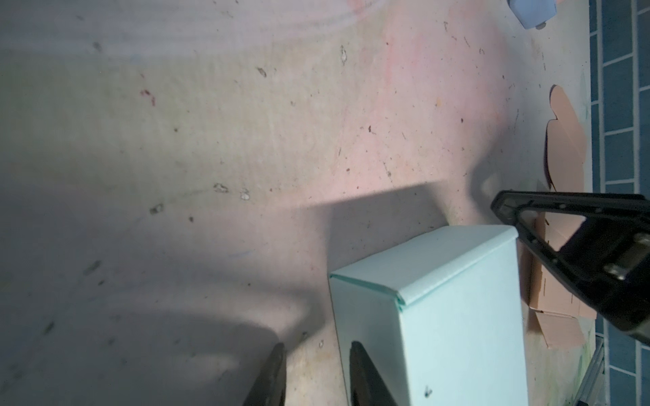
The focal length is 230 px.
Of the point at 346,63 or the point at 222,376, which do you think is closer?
the point at 222,376

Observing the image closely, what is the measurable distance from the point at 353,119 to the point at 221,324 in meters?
0.108

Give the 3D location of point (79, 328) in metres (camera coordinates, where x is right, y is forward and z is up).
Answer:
(-0.069, 0.066, -0.029)

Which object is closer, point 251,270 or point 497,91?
point 251,270

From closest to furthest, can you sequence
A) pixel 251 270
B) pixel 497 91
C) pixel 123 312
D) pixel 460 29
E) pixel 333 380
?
pixel 123 312 < pixel 251 270 < pixel 333 380 < pixel 460 29 < pixel 497 91

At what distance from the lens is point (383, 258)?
0.118 m

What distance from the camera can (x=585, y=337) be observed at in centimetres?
41.6

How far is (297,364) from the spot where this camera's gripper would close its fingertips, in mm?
15

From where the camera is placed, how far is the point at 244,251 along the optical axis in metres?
0.091

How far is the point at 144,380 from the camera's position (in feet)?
0.243

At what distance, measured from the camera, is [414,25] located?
0.148 metres

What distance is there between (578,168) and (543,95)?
0.604 ft

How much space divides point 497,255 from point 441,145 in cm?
8.2

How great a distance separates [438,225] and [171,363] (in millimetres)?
166

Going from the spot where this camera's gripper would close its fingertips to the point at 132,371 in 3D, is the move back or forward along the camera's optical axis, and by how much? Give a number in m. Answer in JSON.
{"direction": "back", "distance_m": 0.021}

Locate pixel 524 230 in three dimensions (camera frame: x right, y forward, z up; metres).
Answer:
(0.149, 0.162, -0.006)

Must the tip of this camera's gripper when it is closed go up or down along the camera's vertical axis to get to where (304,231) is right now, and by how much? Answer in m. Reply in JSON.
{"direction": "up", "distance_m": 0.047}

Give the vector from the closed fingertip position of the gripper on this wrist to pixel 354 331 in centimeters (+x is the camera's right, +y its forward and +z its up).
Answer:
(1.8, 0.7, 0.6)

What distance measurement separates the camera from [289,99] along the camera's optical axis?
3.98 inches

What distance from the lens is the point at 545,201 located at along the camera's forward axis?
6.03 inches

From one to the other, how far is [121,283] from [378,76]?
5.83 inches

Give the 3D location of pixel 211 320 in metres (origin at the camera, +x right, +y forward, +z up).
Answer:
(-0.039, 0.085, -0.034)

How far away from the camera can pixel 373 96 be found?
12.8 centimetres

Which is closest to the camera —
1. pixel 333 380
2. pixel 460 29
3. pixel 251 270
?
pixel 251 270

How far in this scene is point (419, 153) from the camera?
0.494 feet

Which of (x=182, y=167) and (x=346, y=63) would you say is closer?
(x=182, y=167)

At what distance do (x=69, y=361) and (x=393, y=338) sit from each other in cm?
10.0
